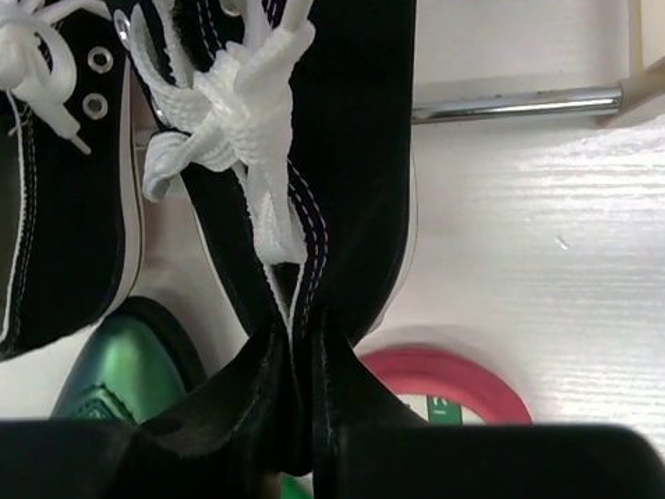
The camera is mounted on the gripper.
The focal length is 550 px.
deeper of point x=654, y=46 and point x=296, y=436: point x=654, y=46
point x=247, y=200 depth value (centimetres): 13
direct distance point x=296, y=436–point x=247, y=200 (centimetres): 5
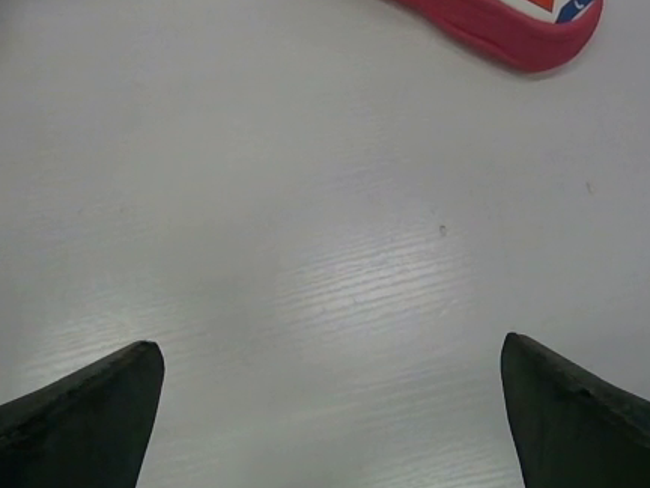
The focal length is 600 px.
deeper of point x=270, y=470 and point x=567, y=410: point x=270, y=470
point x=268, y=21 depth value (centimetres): 33
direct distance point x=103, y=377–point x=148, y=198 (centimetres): 20
